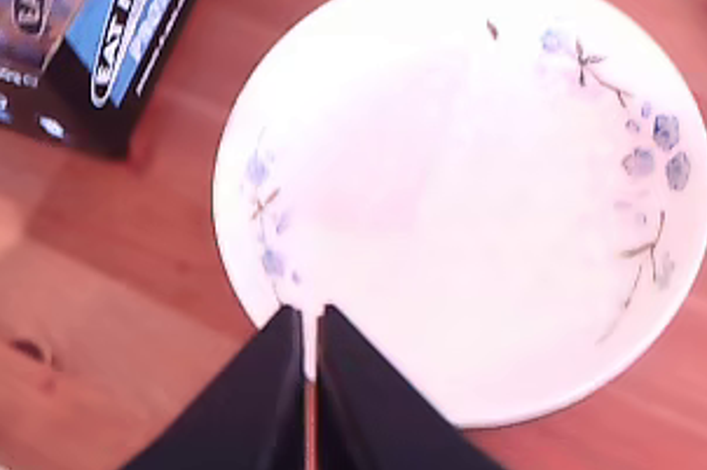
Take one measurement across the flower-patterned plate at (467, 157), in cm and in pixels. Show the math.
Physical size ≈ 19.1 cm
Opposite edges: (254, 73), (687, 290)
Size in pixels = √((687 − 254)² + (290 − 73)²) = 484 px
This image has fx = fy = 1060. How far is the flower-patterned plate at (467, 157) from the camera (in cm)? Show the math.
Distance from the camera = focal length × physical size ÷ size in pixels = 1060 × 19.1 ÷ 484 = 41.8 cm
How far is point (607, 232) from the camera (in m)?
0.421
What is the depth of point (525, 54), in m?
0.461
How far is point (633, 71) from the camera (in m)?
0.431
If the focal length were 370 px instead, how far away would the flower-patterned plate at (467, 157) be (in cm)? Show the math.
Distance from the camera = focal length × physical size ÷ size in pixels = 370 × 19.1 ÷ 484 = 14.6 cm
